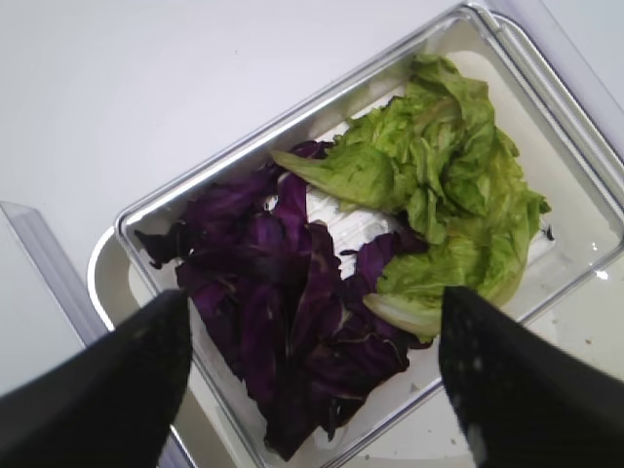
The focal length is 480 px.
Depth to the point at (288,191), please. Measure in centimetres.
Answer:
24.1
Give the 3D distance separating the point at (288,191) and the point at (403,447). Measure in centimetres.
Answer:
13.9
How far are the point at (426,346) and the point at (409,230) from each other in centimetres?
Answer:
5.6
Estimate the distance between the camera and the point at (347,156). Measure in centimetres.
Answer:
24.0
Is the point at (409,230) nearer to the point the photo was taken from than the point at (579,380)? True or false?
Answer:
false
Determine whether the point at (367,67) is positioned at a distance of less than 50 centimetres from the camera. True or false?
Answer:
true
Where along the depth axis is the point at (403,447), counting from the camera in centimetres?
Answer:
23.8
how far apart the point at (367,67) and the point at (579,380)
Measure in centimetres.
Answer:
19.2
